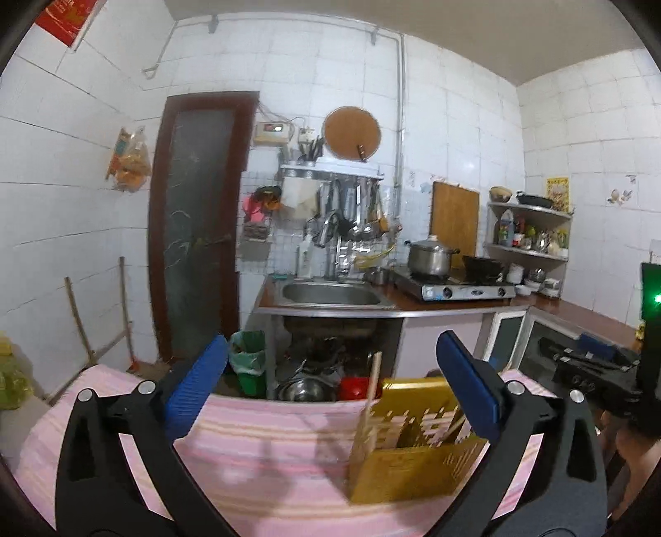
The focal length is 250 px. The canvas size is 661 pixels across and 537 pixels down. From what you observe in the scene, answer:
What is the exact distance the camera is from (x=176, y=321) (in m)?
1.467

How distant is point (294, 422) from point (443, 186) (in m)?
1.662

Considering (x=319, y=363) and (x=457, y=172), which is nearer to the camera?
(x=319, y=363)

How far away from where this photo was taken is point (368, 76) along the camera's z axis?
1.379m

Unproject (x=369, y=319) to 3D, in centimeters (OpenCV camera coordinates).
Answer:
(17.5, 25.4, 111.6)

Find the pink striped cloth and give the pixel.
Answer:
[269, 450]

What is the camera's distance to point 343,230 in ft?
4.488

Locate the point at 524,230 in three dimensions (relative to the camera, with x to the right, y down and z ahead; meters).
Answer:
(1.502, -0.251, 1.544)

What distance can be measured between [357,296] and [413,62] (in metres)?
1.743

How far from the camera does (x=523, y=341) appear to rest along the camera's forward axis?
1.195m

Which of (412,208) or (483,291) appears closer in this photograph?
(483,291)

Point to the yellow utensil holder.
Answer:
(417, 445)

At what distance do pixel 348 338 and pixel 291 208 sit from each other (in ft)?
2.313

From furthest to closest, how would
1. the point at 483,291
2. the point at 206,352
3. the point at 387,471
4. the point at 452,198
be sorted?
the point at 452,198
the point at 483,291
the point at 387,471
the point at 206,352

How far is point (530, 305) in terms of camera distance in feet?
3.893

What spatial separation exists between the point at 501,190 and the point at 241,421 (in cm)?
204.0

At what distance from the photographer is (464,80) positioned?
4.887 ft

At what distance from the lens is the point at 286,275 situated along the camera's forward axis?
4.808 feet

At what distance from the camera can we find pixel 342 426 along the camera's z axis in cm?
37.3
